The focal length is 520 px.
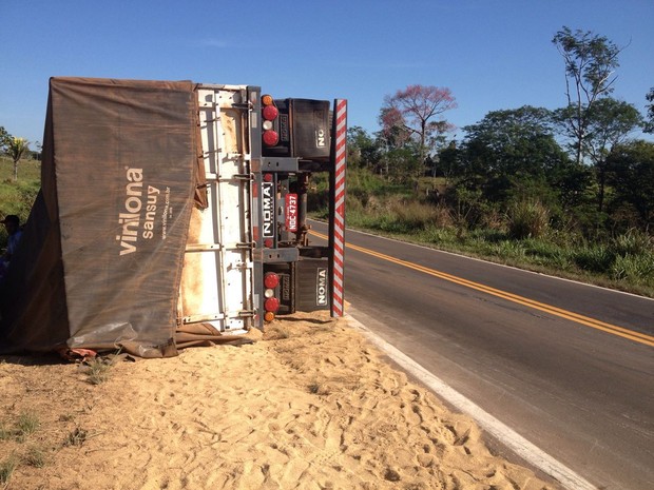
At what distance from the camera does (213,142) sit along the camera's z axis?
5.89 metres

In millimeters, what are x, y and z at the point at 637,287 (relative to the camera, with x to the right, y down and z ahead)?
(6671, 906, 11133)

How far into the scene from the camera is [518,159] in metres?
27.6

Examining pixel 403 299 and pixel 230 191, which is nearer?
pixel 230 191

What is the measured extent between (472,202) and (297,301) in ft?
65.3

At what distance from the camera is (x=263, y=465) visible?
137 inches

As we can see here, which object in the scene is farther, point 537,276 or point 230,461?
point 537,276

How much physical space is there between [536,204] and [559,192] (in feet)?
28.5

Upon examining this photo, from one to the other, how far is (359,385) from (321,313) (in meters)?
2.85

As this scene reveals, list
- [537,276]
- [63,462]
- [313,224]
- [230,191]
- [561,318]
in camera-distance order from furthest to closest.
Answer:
[313,224] → [537,276] → [561,318] → [230,191] → [63,462]

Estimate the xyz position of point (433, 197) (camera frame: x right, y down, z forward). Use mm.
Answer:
(6812, -3050, 33312)

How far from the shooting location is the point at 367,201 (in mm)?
34875

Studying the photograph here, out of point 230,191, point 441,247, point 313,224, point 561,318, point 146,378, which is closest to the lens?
point 146,378

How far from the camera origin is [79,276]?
202 inches

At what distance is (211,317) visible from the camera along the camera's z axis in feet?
19.9

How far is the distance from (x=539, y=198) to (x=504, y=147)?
6070 millimetres

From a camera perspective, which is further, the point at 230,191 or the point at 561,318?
the point at 561,318

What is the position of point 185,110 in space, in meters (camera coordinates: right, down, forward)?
(-1.52, -1.45, 5.56)

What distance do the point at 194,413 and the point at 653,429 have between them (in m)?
3.89

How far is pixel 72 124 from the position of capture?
16.9 feet

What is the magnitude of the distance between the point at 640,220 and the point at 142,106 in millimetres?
21578

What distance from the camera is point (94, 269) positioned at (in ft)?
17.0

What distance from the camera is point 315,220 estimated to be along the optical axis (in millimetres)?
29625
